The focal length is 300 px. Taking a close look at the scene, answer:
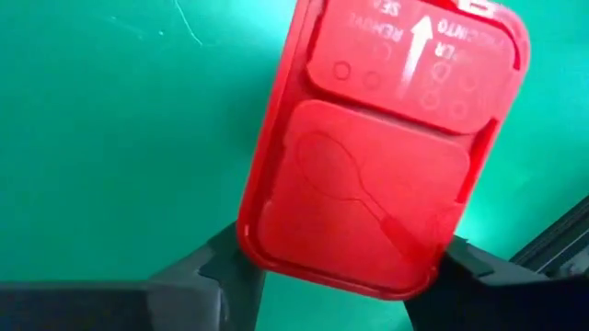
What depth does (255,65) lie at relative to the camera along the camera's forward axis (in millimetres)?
134

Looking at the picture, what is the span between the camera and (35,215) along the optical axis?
0.129 metres

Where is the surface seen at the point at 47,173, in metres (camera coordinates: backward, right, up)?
(-0.125, -0.105, -0.003)

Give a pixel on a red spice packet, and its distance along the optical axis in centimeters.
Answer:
(377, 146), 6.1 centimeters

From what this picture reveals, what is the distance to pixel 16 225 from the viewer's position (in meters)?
0.128

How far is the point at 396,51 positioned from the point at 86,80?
0.120 meters

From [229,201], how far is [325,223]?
96mm

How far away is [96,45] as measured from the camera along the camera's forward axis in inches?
4.55

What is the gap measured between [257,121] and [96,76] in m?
0.067

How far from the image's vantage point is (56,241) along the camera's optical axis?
13.4 cm

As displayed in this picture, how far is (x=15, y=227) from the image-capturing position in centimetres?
12.8

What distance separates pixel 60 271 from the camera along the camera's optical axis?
0.139 m

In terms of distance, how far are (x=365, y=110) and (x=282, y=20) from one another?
91mm

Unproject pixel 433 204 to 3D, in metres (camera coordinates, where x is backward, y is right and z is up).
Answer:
(-0.064, 0.029, -0.008)

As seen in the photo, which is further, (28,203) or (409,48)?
(28,203)

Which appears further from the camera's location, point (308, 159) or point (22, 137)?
point (22, 137)

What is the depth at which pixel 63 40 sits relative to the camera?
11.2 cm
